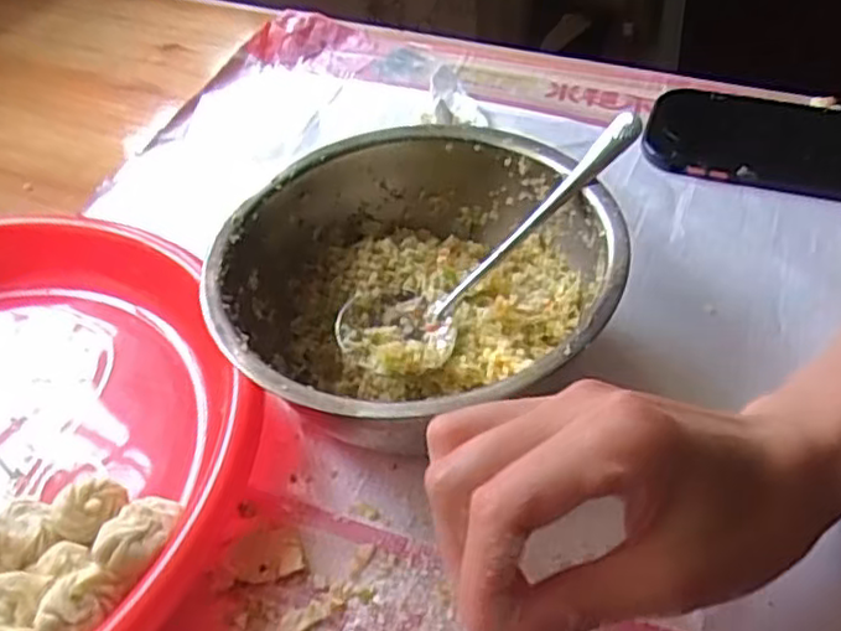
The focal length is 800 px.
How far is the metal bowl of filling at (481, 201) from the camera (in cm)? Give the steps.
Endpoints: (200, 289), (625, 289)
Actual span ≈ 20.4 cm
Span in pixels = 625 − 200 = 425 px
Depth = focal length × actual span ÷ span in pixels = 800 × 20.4 ÷ 425 = 38.4 cm
